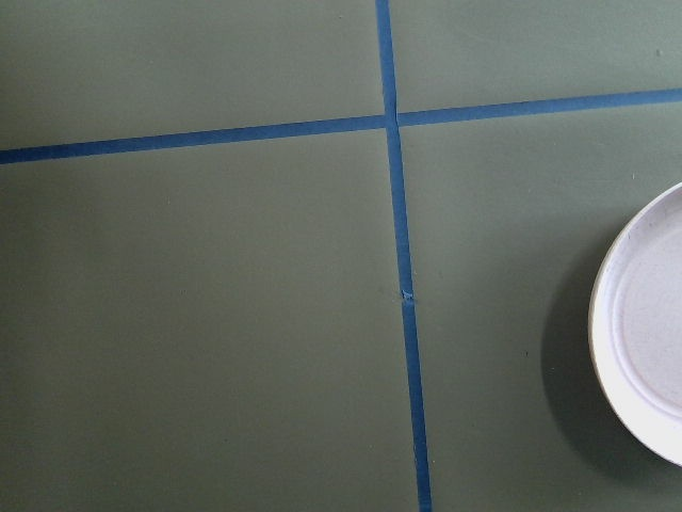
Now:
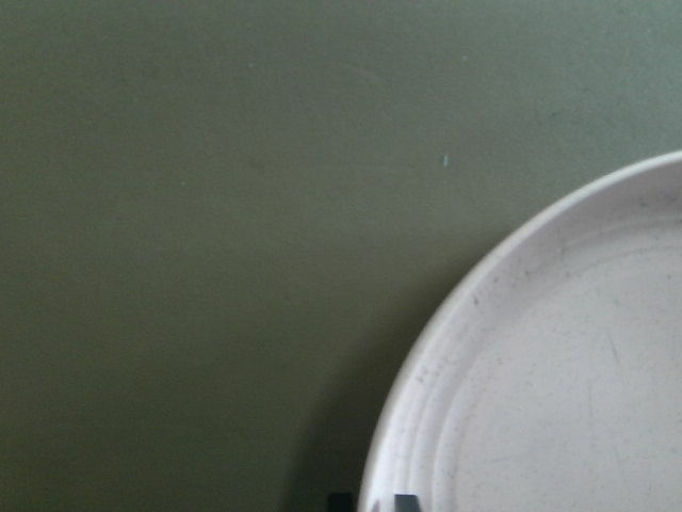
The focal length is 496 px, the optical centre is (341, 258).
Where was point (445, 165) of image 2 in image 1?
[632, 179]
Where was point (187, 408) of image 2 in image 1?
[527, 283]
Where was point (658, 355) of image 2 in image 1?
out of view
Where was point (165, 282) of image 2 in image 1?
[519, 231]
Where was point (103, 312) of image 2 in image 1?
[495, 243]
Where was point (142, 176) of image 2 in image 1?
[511, 189]
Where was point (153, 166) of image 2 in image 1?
[516, 185]
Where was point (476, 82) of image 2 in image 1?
[644, 144]
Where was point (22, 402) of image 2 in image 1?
[464, 280]
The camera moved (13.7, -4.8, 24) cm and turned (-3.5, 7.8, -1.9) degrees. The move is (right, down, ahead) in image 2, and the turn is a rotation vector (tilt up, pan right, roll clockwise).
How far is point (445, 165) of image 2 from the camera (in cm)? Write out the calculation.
In image 1: (632, 179)
Lens distortion: small
Corrected for the turn = (632, 179) rotated by (3.5, -7.8, 1.9) degrees = (553, 162)
Disparity in x = 553 - 445 = 108 px
Pixels from centre = 553 - 341 = 212 px
Depth = (focal length · move right - pixels from centre · move ahead) / disparity = (496 · 13.7 - 212 · 24) / 108 = (6795.2 - 5088) / 108 = 1707.2 / 108 = 15.8 cm
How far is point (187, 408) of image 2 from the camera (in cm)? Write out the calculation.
In image 1: (527, 283)
Lens distortion: small
Corrected for the turn = (527, 283) rotated by (3.5, -7.8, 1.9) degrees = (453, 257)
Disparity in x = 453 - 187 = 266 px
Pixels from centre = 453 - 341 = 112 px
Depth = (focal length · move right - pixels from centre · move ahead) / disparity = (496 · 13.7 - 112 · 24) / 266 = (6795.2 - 2688) / 266 = 4107.2 / 266 = 15.4 cm
